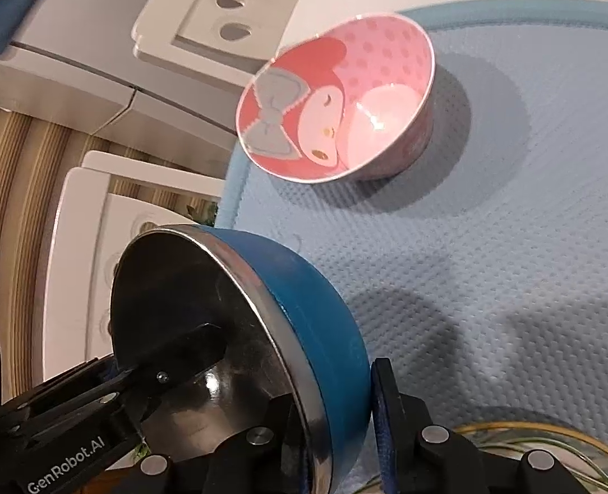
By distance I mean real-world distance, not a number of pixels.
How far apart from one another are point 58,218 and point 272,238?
0.871 ft

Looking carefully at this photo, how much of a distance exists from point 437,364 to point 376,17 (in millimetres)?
223

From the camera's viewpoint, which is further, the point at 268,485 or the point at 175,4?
the point at 175,4

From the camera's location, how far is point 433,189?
203mm

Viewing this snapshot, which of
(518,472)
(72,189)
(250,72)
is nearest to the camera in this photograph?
(518,472)

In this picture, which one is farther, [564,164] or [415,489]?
[564,164]

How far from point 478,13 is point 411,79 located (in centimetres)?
8.8

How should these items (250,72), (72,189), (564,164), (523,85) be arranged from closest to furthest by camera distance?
(564,164), (523,85), (72,189), (250,72)

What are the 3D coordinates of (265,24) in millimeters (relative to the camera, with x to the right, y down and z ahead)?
(-65, -336, 439)

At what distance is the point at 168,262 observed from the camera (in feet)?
0.449

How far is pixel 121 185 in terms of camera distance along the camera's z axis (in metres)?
0.389

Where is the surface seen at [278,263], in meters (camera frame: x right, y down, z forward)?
(-0.007, 0.005, 0.100)

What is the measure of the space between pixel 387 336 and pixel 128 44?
88.0 centimetres

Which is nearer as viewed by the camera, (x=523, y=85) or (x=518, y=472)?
(x=518, y=472)

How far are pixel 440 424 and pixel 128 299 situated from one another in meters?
0.180

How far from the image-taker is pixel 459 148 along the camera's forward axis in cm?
19.6

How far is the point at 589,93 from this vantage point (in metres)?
0.142

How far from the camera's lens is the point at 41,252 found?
1027 millimetres

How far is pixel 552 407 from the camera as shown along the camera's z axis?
0.131 metres

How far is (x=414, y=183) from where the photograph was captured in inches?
8.35

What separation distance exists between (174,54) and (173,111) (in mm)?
491

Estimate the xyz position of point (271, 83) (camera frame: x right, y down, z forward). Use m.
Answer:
(-0.026, -0.121, 0.235)

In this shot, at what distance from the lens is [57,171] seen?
1027 millimetres
